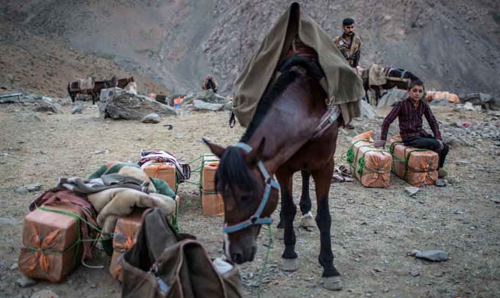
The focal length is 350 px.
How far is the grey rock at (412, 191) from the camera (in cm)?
467.2
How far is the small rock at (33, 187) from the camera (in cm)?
441.4
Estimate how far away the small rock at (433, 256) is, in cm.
302.3
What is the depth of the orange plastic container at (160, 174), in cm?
377.9
